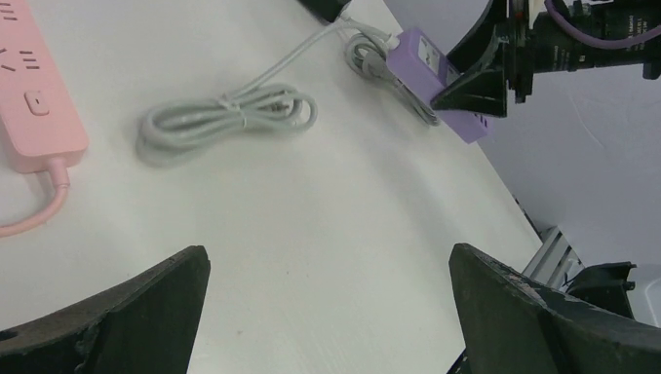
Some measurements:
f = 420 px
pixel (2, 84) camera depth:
11in
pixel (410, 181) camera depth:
22in
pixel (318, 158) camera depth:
18in
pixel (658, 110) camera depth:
24in
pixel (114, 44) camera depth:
15in
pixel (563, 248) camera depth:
29in
